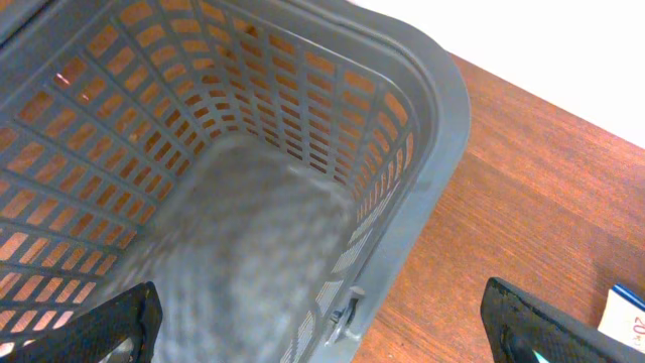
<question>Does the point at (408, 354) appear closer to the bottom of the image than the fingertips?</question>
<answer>yes</answer>
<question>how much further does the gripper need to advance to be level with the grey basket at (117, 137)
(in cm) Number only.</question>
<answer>23.6</answer>
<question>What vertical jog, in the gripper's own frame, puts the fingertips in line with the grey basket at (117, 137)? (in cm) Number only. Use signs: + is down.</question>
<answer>2.9</answer>
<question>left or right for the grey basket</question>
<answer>left</answer>
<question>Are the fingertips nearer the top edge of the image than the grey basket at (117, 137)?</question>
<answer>no</answer>
